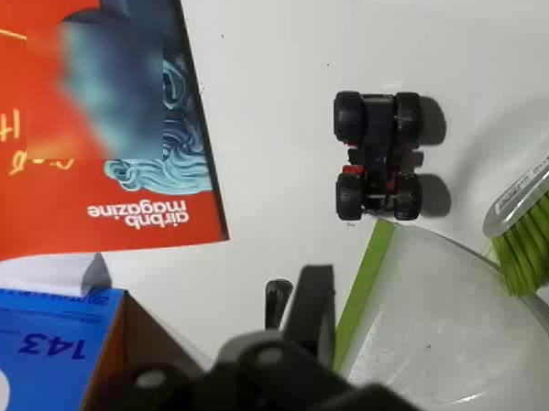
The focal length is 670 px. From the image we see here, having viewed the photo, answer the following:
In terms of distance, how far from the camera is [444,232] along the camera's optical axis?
1.587ft

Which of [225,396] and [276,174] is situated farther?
[276,174]

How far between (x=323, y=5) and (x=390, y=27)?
4.3cm

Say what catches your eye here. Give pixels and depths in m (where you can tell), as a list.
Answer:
- clear dustpan (460,329)
- car (378,156): 0.420 m

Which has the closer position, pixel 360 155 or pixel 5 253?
pixel 360 155

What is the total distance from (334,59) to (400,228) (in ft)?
0.444

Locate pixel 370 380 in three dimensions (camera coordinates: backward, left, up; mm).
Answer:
(-568, -82, -150)

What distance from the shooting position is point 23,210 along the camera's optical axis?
49.6 cm

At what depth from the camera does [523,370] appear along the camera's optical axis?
1.804 ft

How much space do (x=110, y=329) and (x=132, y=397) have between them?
1.378ft

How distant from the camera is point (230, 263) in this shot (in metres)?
0.520

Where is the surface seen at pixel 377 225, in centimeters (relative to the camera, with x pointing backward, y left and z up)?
(-48.2, -7.4, -1.5)

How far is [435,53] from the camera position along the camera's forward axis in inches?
16.27

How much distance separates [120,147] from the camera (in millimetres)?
462

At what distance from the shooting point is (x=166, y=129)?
0.452 meters

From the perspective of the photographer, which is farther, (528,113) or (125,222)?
(125,222)

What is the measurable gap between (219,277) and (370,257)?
0.385ft

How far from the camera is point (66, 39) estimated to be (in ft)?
1.392
